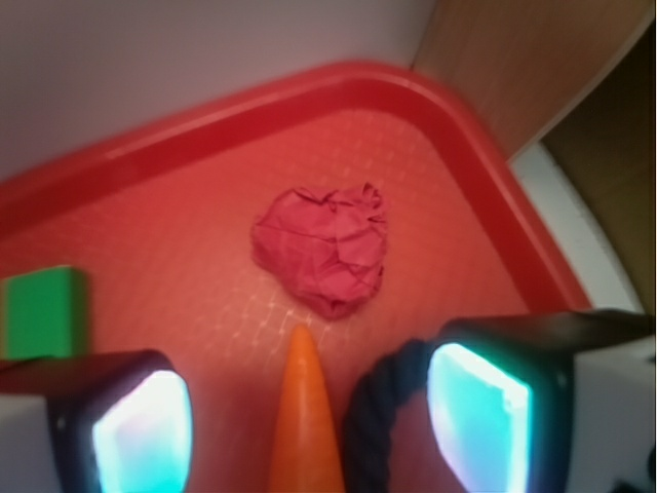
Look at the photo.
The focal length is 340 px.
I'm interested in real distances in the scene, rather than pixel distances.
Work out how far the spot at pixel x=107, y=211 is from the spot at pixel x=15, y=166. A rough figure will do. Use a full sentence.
Taking depth into account, the spot at pixel x=107, y=211 and the spot at pixel x=15, y=166 are 4 centimetres apart.

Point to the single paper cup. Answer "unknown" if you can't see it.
unknown

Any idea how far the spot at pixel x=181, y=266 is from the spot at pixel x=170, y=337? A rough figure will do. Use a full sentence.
The actual distance between the spot at pixel x=181, y=266 and the spot at pixel x=170, y=337 is close to 3 centimetres.

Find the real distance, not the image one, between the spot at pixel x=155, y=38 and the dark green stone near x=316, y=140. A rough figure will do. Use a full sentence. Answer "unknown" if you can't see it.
unknown

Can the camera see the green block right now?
yes

